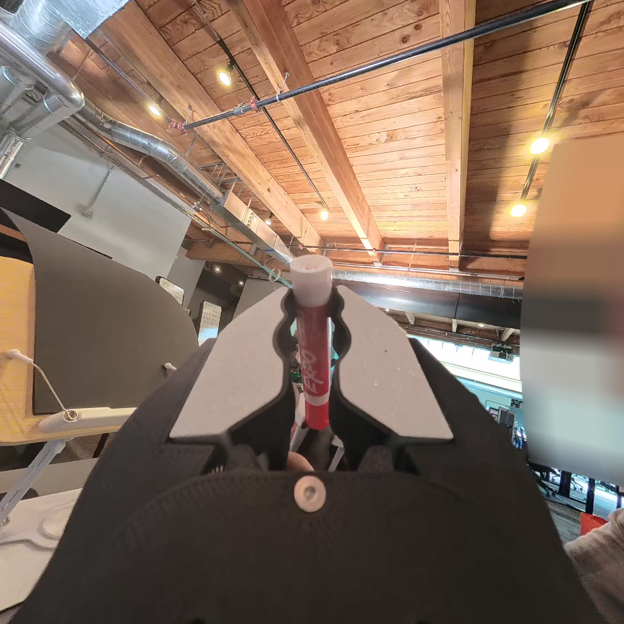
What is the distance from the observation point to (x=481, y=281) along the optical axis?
3676mm

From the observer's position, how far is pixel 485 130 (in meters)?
2.36

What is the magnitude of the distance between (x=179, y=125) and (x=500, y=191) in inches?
136.46

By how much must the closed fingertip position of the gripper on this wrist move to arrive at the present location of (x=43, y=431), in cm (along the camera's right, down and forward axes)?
(-27.7, 13.3, 12.7)

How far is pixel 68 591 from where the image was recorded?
0.04 metres

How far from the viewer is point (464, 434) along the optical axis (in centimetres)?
6.3

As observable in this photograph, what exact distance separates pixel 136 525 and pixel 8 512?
452mm

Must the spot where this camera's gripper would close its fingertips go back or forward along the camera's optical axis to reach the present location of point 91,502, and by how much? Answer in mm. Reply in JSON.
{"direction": "back", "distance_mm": 91}

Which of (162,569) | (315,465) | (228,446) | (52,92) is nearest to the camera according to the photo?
(162,569)

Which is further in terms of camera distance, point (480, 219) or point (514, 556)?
point (480, 219)

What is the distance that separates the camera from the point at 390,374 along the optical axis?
0.258ft

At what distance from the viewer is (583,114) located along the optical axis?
202.0cm

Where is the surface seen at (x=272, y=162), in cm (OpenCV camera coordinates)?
(-54.5, -205.2, 358.1)

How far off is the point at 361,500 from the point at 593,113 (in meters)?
3.28

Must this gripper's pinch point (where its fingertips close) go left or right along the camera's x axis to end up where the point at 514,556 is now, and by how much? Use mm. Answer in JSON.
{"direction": "right", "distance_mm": 32}

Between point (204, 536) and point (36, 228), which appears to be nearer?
point (204, 536)

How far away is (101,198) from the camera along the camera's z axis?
3.72 meters

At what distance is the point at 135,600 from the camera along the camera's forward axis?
0.124 feet

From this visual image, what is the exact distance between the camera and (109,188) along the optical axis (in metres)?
3.78

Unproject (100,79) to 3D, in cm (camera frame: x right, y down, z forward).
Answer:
(-240.4, -263.6, 297.2)

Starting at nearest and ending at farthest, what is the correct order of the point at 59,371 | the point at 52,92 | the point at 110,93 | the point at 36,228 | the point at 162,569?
the point at 162,569 → the point at 59,371 → the point at 36,228 → the point at 52,92 → the point at 110,93

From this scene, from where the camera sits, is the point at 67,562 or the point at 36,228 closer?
the point at 67,562

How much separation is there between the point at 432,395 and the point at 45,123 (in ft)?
13.31

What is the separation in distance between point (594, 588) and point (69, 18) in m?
3.09

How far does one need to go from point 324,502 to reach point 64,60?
431.1 centimetres

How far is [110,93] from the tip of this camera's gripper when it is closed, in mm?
4553

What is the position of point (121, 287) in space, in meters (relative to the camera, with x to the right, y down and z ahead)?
(-0.367, -0.047, 0.503)
